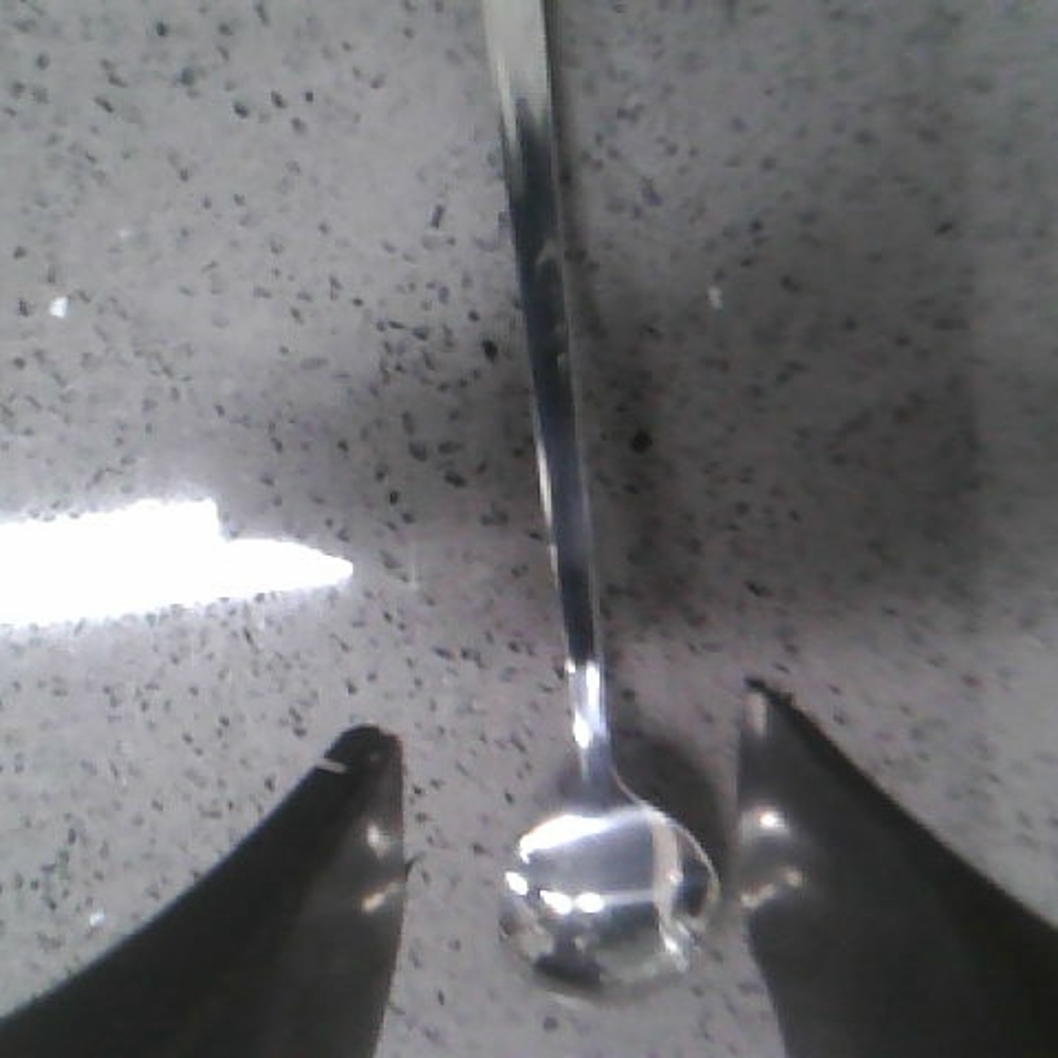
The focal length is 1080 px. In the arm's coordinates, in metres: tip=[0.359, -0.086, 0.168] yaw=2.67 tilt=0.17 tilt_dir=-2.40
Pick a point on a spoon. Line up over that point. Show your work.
Spoon: at (611, 882)
Where the gripper would land: (558, 631)
Gap right in the picture ≈ 0.008 m
Gap up in the picture ≈ -0.046 m
Picture right, in the arm's axes = (cos(yaw), sin(yaw)) = (cos(2.67), sin(2.67)) = (-0.891, 0.454)
Picture up, in the arm's axes = (-sin(yaw), cos(yaw)) = (-0.454, -0.891)
Move = gap right * picture right + gap up * picture up = 0.008 * (-0.891, 0.454) + (-0.046) * (-0.454, -0.891) = (0.014, 0.045) m
Goal = tip + move = (0.359, -0.086) + (0.014, 0.045) = (0.373, -0.041) m
Length of the move = sqrt(0.014^2 + 0.045^2) = 0.047 m
Lined up to begin with (within 0.02 m)? 0.047 >= 0.02, so no
